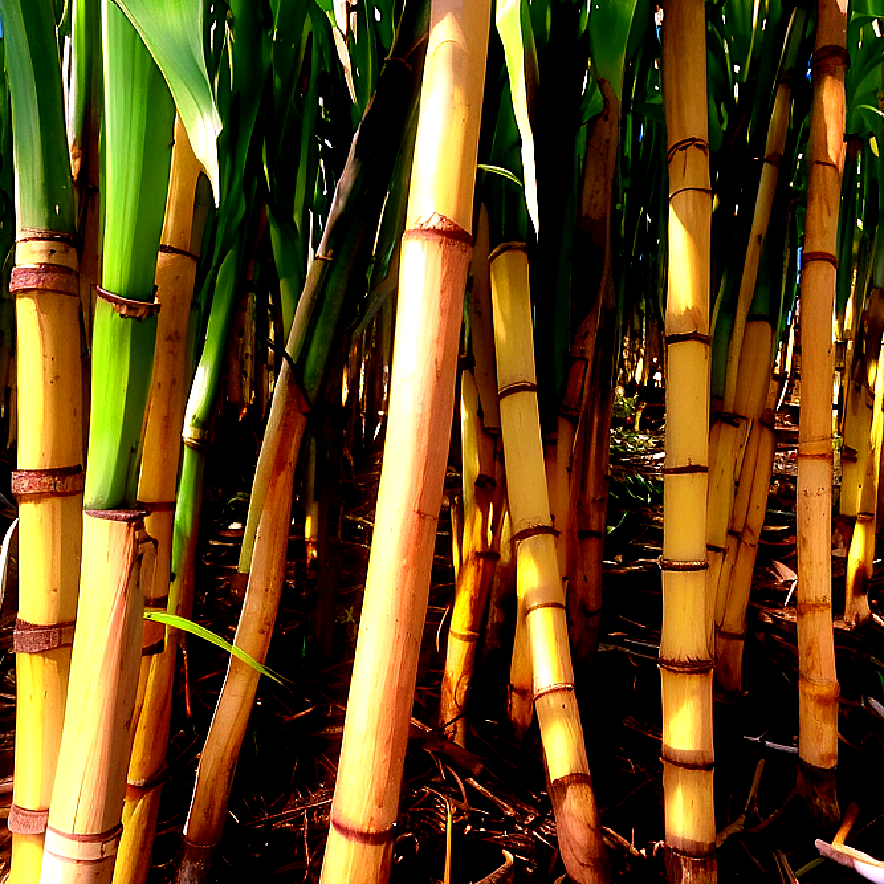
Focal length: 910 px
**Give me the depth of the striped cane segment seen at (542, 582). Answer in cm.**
74.8

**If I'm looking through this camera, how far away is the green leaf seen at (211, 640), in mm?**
663

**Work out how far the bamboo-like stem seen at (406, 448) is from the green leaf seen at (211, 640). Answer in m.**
0.230

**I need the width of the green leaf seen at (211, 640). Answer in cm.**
0.8

